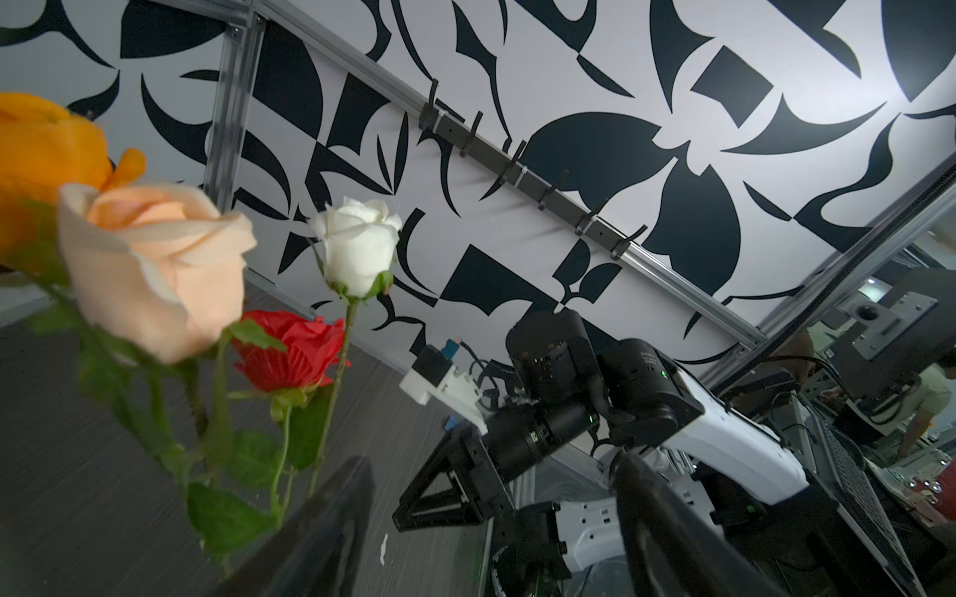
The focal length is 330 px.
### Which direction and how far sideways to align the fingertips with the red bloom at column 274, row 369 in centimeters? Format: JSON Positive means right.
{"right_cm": -14.3}

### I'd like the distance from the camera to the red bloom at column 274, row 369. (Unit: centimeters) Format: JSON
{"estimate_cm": 22.3}

